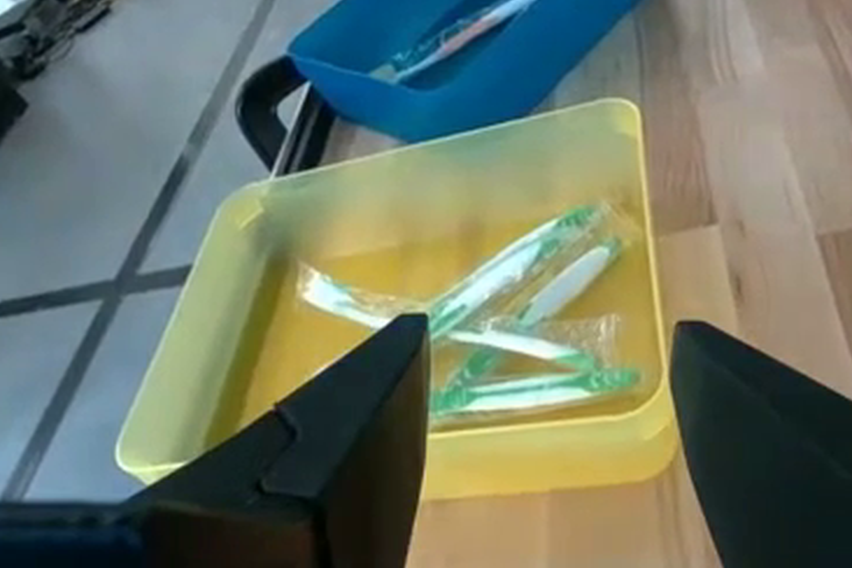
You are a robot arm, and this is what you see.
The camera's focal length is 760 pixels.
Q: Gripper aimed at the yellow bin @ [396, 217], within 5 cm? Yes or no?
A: No
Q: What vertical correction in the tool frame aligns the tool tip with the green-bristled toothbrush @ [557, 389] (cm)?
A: down by 13.0
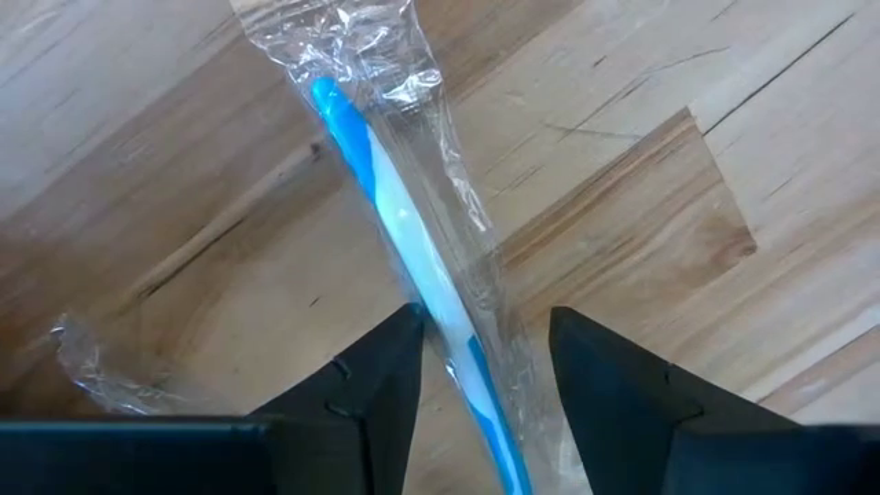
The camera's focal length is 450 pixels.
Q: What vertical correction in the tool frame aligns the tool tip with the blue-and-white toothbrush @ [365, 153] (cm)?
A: up by 4.4
